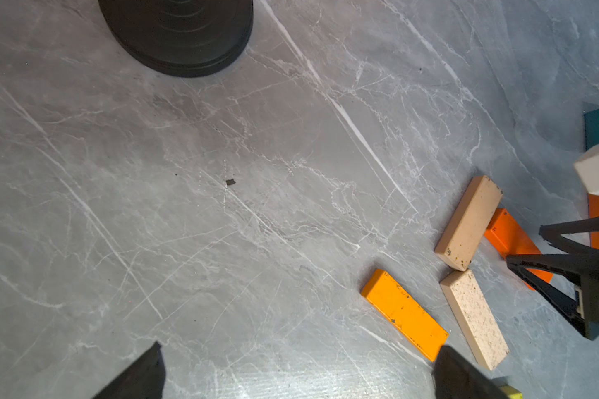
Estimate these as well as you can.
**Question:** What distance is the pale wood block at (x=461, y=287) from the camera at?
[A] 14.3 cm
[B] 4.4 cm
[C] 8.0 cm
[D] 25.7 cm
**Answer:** [D]

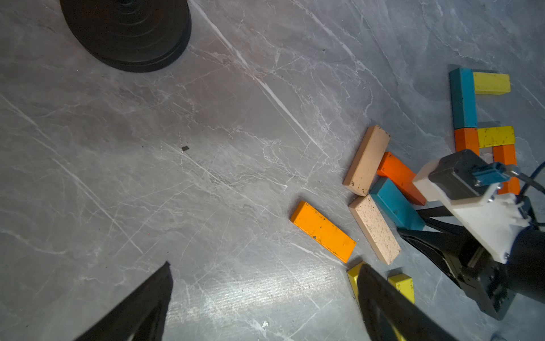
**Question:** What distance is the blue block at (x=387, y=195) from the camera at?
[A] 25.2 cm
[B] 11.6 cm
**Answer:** [A]

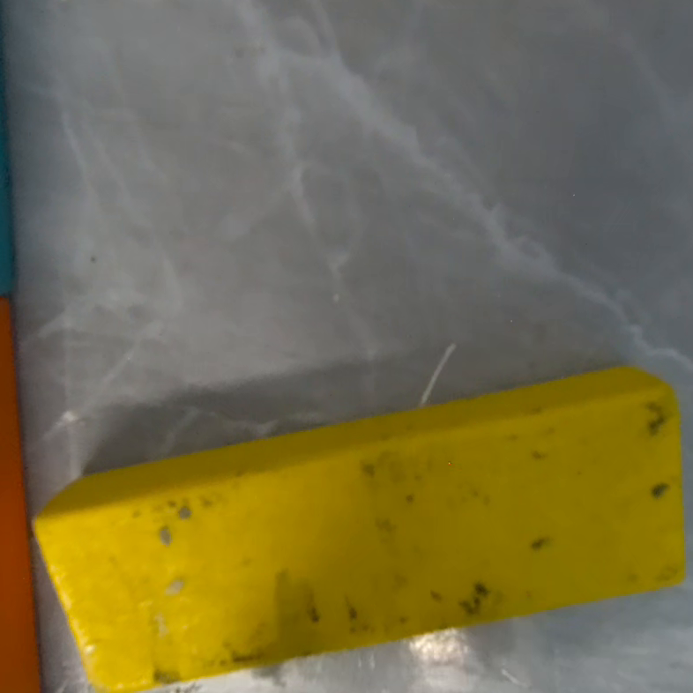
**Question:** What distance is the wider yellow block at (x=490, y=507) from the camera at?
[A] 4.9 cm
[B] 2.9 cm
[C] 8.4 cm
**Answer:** [C]

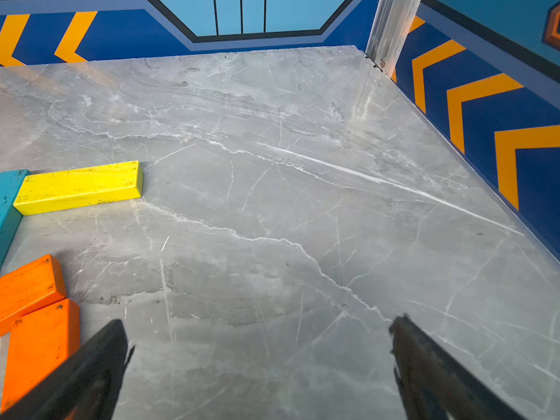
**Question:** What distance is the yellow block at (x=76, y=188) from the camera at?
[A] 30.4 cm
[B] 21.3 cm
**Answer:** [B]

